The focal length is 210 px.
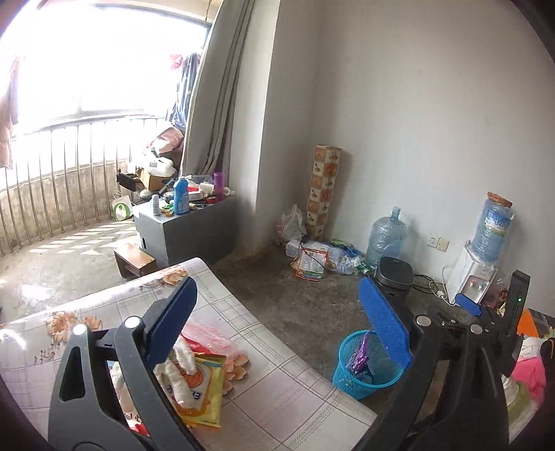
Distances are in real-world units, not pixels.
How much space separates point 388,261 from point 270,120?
3.807 ft

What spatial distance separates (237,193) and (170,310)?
145.4 cm

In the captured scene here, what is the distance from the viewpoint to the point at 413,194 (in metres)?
1.332

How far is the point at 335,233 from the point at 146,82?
2.616 m

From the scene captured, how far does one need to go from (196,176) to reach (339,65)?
4.711ft

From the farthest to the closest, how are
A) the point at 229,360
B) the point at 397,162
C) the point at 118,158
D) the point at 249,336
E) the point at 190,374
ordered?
1. the point at 118,158
2. the point at 397,162
3. the point at 249,336
4. the point at 229,360
5. the point at 190,374

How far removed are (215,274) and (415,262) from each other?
1475 mm

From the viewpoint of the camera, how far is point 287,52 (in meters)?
1.136

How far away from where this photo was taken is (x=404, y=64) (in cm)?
106.4

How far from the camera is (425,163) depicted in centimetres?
122.2

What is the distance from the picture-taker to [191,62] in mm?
1424

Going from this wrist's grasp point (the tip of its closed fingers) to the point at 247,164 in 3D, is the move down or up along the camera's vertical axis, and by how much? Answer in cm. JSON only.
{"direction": "up", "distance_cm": 40.4}

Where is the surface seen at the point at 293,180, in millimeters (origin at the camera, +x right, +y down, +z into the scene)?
(113, -315, 1667)

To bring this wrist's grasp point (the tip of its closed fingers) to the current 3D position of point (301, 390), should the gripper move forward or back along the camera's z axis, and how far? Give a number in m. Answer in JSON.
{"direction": "forward", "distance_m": 0.121}

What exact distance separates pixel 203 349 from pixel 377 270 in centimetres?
112.1

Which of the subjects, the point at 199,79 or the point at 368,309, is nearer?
the point at 368,309

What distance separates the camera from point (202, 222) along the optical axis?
45.29 inches

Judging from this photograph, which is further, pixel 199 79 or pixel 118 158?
pixel 118 158

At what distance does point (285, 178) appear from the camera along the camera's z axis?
1574 millimetres

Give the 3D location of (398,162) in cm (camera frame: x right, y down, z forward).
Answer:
(86.7, -42.4, 134.0)

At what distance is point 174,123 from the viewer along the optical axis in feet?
4.936

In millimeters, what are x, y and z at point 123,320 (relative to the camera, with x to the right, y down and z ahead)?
(-309, 198, 303)

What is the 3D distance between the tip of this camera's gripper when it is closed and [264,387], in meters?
0.253

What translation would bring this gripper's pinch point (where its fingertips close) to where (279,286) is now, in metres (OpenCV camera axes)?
(0.003, 0.352, 1.088)

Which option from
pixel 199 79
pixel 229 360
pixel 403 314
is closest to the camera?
pixel 403 314

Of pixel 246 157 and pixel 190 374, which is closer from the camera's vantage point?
pixel 190 374

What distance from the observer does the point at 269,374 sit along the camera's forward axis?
27.7 centimetres
